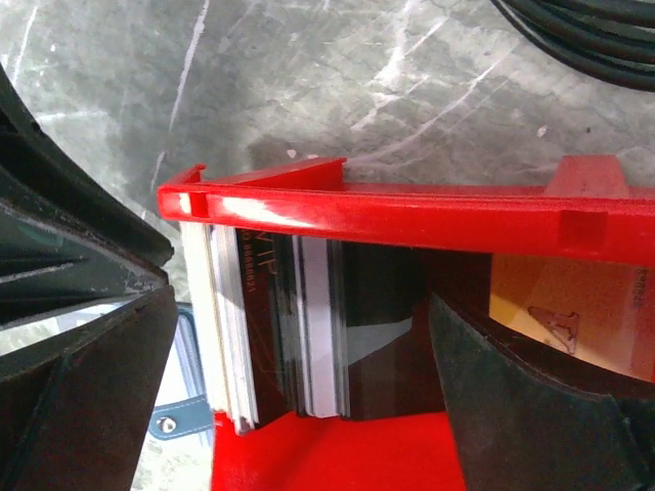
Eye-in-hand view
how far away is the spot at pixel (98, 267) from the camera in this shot It's 185 mm away.
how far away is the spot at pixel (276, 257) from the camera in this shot It's 148 mm away.
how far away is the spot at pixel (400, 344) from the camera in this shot It's 154 mm away.
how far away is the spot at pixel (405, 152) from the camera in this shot It's 168 mm away.
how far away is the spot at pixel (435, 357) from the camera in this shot It's 145 mm away.
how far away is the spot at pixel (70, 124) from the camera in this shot It's 264 mm away.
